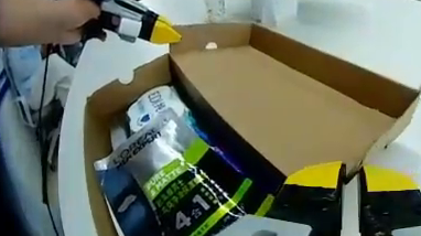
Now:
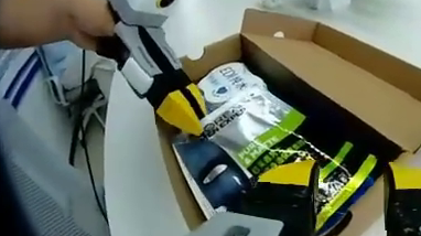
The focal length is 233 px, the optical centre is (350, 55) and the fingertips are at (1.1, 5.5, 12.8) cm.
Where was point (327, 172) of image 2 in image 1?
[226, 211]
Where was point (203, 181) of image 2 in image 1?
[118, 210]
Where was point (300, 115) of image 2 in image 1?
[204, 145]
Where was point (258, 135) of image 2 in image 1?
[164, 165]
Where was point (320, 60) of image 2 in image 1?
[252, 68]
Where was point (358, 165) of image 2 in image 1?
[258, 204]
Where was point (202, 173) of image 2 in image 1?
[116, 202]
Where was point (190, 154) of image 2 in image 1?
[109, 181]
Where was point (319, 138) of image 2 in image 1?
[219, 173]
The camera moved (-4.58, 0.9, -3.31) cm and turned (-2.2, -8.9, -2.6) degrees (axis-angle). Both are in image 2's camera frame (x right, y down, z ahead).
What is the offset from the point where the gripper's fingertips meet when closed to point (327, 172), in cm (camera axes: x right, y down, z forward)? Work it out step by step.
In image 1: (226, 211)
Lens distortion: too large to triangulate
Depth by eye ≈ 15.7 cm
Right of the camera ≈ -1.7 cm
Down from the camera ≈ 8.7 cm
From the fingertips = (right, down, depth) - fingertips = (-1.7, 8.7, 15.7) - (1.1, 5.5, 12.8) = (-2.8, 3.2, 2.9) cm
Is that point where the fingertips would close? no
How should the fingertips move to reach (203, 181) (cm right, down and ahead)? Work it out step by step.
In image 1: (118, 210)
Lens distortion: too large to triangulate
Depth by eye ≈ 13.8 cm
Right of the camera ≈ -11.7 cm
Down from the camera ≈ 10.0 cm
From the fingertips = (right, down, depth) - fingertips = (-11.7, 10.0, 13.8) - (1.1, 5.5, 12.8) = (-12.8, 4.5, 1.0) cm
Is that point where the fingertips would close? no
